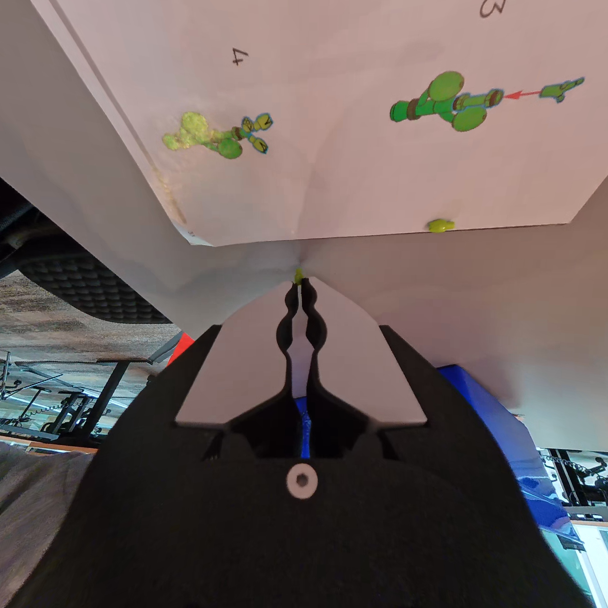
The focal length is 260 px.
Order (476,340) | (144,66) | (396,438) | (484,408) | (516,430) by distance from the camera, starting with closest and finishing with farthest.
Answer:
(396,438)
(144,66)
(476,340)
(484,408)
(516,430)

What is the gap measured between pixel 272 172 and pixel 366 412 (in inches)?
3.71

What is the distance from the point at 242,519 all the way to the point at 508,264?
154 millimetres

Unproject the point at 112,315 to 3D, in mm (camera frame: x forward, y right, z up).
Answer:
(312, -232, -13)

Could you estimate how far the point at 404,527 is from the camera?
0.044 meters

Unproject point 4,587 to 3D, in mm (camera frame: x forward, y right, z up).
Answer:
(132, -152, -144)

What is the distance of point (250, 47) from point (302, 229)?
0.216 feet

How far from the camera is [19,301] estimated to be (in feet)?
5.511

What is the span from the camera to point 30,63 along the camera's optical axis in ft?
0.271

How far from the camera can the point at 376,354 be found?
8.3 cm

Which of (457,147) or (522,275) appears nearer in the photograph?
(457,147)

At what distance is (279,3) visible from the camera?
6.7cm

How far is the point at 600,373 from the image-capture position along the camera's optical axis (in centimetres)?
21.2

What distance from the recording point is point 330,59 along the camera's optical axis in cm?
7.5

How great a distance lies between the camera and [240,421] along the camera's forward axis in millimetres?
64

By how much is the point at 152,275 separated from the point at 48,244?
15.0 cm

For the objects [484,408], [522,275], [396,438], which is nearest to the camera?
[396,438]

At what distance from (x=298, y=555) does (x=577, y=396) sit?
34.8 centimetres

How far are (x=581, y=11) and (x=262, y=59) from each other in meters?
0.082

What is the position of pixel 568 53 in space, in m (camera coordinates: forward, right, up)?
(0.069, 0.071, 0.068)

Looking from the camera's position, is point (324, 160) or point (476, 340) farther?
point (476, 340)

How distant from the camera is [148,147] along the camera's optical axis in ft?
0.330

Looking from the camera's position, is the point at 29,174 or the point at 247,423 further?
the point at 29,174
